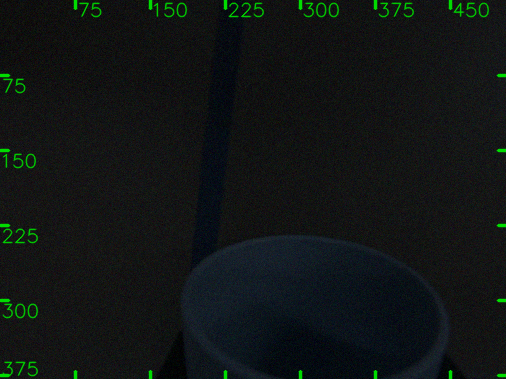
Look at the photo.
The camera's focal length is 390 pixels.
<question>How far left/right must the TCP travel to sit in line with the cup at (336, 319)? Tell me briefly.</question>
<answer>Around 0.6 inches right.</answer>
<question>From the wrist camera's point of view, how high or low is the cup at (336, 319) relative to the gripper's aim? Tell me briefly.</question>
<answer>Nudge it 0.4 inches up.</answer>
